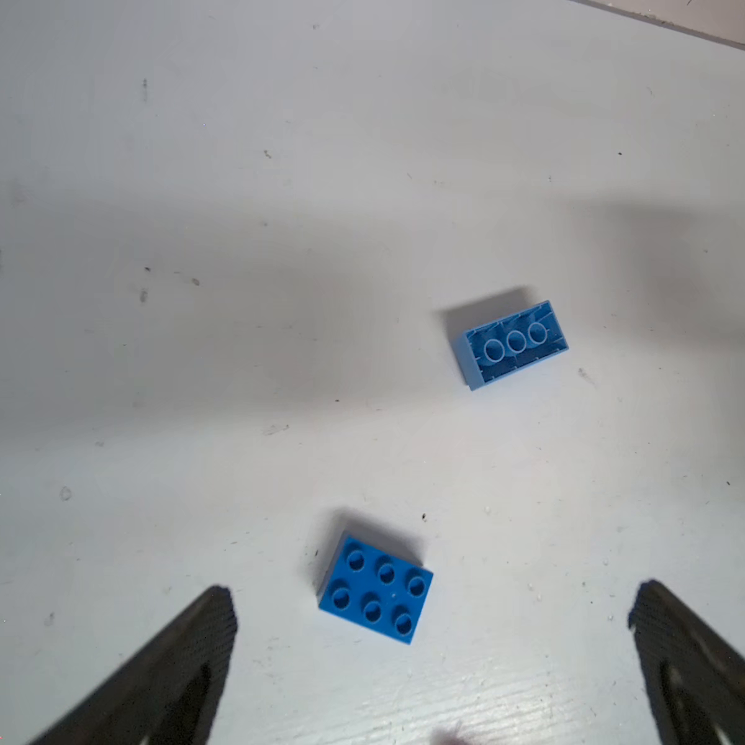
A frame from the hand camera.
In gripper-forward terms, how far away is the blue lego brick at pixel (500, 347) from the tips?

15.9 cm.

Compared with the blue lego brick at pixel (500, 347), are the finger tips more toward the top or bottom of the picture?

Bottom.

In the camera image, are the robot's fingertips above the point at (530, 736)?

Yes.

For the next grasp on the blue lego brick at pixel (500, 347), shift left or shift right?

Right.

